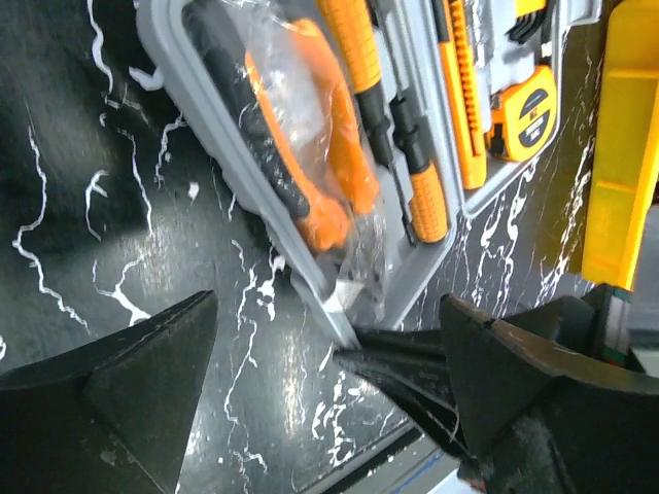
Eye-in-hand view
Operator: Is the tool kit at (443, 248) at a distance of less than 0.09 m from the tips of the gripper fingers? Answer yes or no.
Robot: No.
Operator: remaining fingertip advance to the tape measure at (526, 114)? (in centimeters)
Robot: About 16 cm, forward only.
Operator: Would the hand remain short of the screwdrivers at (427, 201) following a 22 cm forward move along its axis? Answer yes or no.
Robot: No.
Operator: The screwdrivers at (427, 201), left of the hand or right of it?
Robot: I'm going with right.
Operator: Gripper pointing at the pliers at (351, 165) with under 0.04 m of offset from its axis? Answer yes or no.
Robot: Yes.
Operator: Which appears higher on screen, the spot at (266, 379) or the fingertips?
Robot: The fingertips are higher in the picture.
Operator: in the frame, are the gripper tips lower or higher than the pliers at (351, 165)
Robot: The gripper tips are lower in the frame.
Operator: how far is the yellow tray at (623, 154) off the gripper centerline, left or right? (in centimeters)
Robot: Roughly 29 cm to the right.
